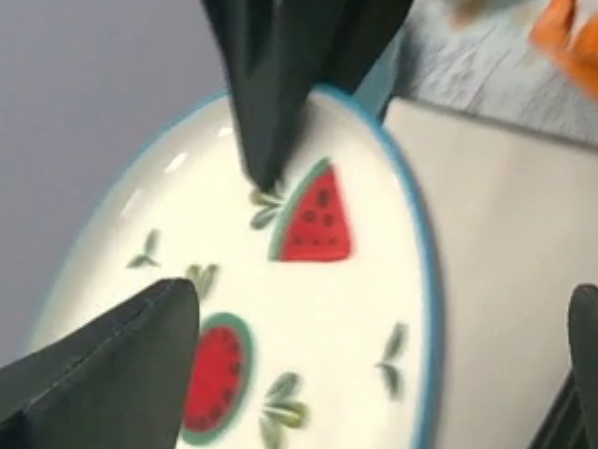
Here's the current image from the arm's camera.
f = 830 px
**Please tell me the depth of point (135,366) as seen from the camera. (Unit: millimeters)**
119 millimeters

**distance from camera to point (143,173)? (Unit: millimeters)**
317 millimeters

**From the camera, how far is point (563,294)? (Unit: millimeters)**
325 millimeters

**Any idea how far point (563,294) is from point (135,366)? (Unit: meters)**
0.243 meters

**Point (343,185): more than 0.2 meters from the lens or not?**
Yes

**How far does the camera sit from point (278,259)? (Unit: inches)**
9.9 inches

